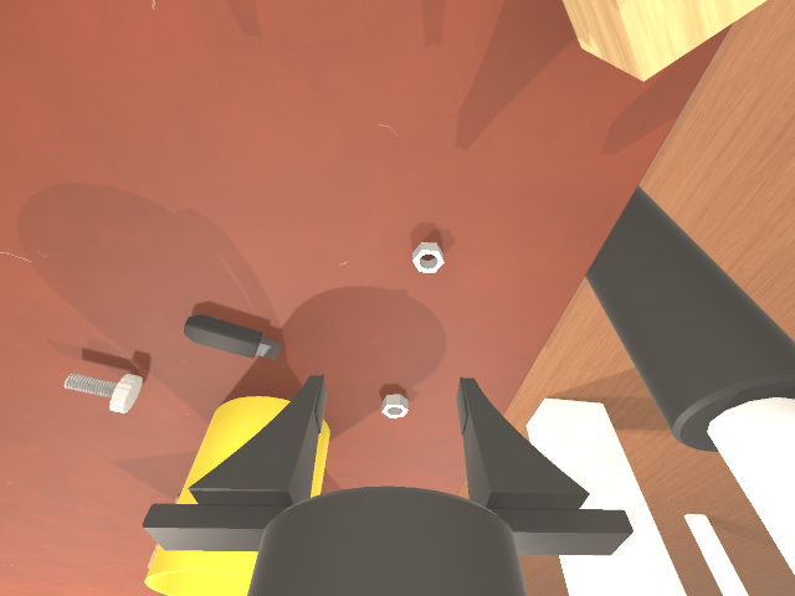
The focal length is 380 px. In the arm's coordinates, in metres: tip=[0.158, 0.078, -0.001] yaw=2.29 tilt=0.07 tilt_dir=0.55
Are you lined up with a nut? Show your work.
Nut: at (431, 263)
Where the gripper would land: (395, 277)
Error right in the picture ≈ 0.018 m
Error up in the picture ≈ 0.013 m
Picture right, in the arm's axes = (cos(yaw), sin(yaw)) = (cos(2.29), sin(2.29)) = (-0.659, 0.752)
Picture up, in the arm's axes = (-sin(yaw), cos(yaw)) = (-0.752, -0.659)
Move = error right * picture right + error up * picture up = 0.018 * (-0.659, 0.752) + 0.013 * (-0.752, -0.659) = (-0.022, 0.005) m
New position = tip + move = (0.158, 0.078) + (-0.022, 0.005) = (0.136, 0.083) m
Length of the move = sqrt((-0.022)^2 + 0.005^2) = 0.023 m
Lined up (within 0.02 m)? 0.023 >= 0.02, so no
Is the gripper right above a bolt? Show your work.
Bolt: at (118, 391)
Where the gripper would land: (395, 277)
Error right in the picture ≈ -0.170 m
Error up in the picture ≈ -0.082 m
Picture right, in the arm's axes = (cos(yaw), sin(yaw)) = (cos(2.29), sin(2.29)) = (-0.659, 0.752)
Picture up, in the arm's axes = (-sin(yaw), cos(yaw)) = (-0.752, -0.659)
Move = error right * picture right + error up * picture up = -0.170 * (-0.659, 0.752) + (-0.082) * (-0.752, -0.659) = (0.174, -0.074) m
New position = tip + move = (0.158, 0.078) + (0.174, -0.074) = (0.332, 0.004) m
Length of the move = sqrt(0.174^2 + (-0.074)^2) = 0.189 m
Lined up (within 0.02 m)? 0.189 >= 0.02, so no
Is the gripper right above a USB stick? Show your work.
USB stick: at (230, 337)
Where the gripper would land: (395, 277)
Error right in the picture ≈ -0.091 m
Error up in the picture ≈ -0.037 m
Picture right, in the arm's axes = (cos(yaw), sin(yaw)) = (cos(2.29), sin(2.29)) = (-0.659, 0.752)
Picture up, in the arm's axes = (-sin(yaw), cos(yaw)) = (-0.752, -0.659)
Move = error right * picture right + error up * picture up = -0.091 * (-0.659, 0.752) + (-0.037) * (-0.752, -0.659) = (0.088, -0.044) m
New position = tip + move = (0.158, 0.078) + (0.088, -0.044) = (0.246, 0.034) m
Length of the move = sqrt(0.088^2 + (-0.044)^2) = 0.098 m
Lined up (within 0.02 m)? 0.098 >= 0.02, so no
